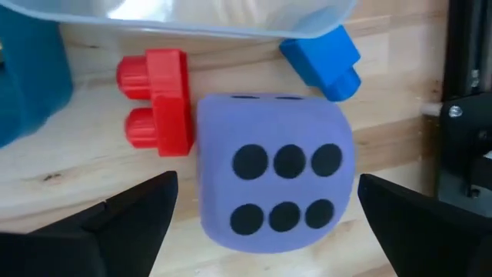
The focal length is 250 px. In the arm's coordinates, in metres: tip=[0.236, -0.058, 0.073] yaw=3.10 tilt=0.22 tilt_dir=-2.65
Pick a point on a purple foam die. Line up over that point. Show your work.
Purple foam die: at (274, 173)
Where the gripper would land: (266, 176)
Error right in the picture ≈ 0.004 m
Error up in the picture ≈ 0.001 m
Picture right, in the arm's axes = (cos(yaw), sin(yaw)) = (cos(3.10), sin(3.10)) = (-0.999, 0.042)
Picture up, in the arm's axes = (-sin(yaw), cos(yaw)) = (-0.042, -0.999)
Move = error right * picture right + error up * picture up = 0.004 * (-0.999, 0.042) + 0.001 * (-0.042, -0.999) = (-0.004, -0.001) m
Target = tip + move = (0.236, -0.058) + (-0.004, -0.001) = (0.232, -0.059) m
Distance to move = sqrt((-0.004)^2 + (-0.001)^2) = 0.004 m
Already lined up (within 0.02 m)? 0.004 < 0.02, so yes
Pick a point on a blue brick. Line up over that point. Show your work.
Blue brick: at (327, 62)
Where the gripper would land: (266, 176)
Error right in the picture ≈ 0.053 m
Error up in the picture ≈ 0.053 m
Picture right, in the arm's axes = (cos(yaw), sin(yaw)) = (cos(3.10), sin(3.10)) = (-0.999, 0.042)
Picture up, in the arm's axes = (-sin(yaw), cos(yaw)) = (-0.042, -0.999)
Move = error right * picture right + error up * picture up = 0.053 * (-0.999, 0.042) + 0.053 * (-0.042, -0.999) = (-0.055, -0.051) m
Target = tip + move = (0.236, -0.058) + (-0.055, -0.051) = (0.181, -0.109) m
Distance to move = sqrt((-0.055)^2 + (-0.051)^2) = 0.075 m
Already lined up (within 0.02 m)? 0.075 >= 0.02, so no
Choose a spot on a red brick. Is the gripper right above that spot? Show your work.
Red brick: at (157, 100)
Where the gripper would land: (266, 176)
Error right in the picture ≈ -0.051 m
Error up in the picture ≈ 0.031 m
Picture right, in the arm's axes = (cos(yaw), sin(yaw)) = (cos(3.10), sin(3.10)) = (-0.999, 0.042)
Picture up, in the arm's axes = (-sin(yaw), cos(yaw)) = (-0.042, -0.999)
Move = error right * picture right + error up * picture up = -0.051 * (-0.999, 0.042) + 0.031 * (-0.042, -0.999) = (0.050, -0.033) m
Target = tip + move = (0.236, -0.058) + (0.050, -0.033) = (0.286, -0.091) m
Distance to move = sqrt(0.050^2 + (-0.033)^2) = 0.060 m
Lined up (within 0.02 m)? 0.060 >= 0.02, so no
